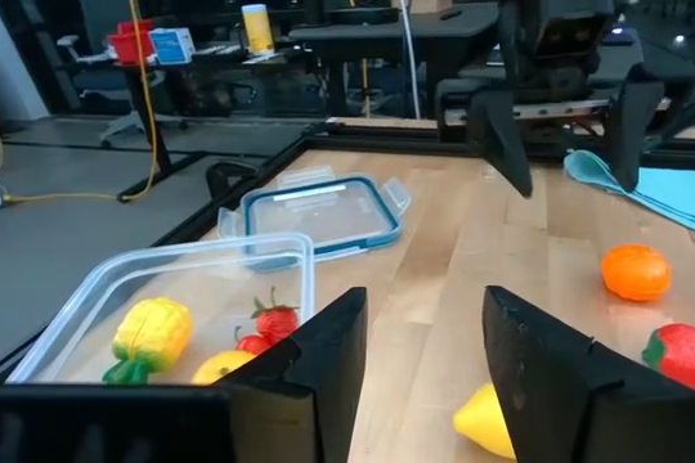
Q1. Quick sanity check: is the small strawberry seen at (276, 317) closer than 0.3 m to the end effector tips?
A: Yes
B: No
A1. A

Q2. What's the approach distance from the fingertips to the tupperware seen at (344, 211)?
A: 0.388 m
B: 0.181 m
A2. A

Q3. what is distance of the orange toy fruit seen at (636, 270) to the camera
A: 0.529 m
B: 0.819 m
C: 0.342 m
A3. C

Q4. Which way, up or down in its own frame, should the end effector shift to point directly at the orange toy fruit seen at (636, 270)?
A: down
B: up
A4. A

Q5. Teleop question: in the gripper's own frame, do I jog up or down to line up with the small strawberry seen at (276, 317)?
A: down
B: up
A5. A

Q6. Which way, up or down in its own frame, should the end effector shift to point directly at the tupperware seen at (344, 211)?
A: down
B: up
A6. A

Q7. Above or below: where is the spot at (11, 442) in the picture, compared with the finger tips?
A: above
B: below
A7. B

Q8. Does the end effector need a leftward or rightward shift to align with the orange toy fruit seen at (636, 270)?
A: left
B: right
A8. B

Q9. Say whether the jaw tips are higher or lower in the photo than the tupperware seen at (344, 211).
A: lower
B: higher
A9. A

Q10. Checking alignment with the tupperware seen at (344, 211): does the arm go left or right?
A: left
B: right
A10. A

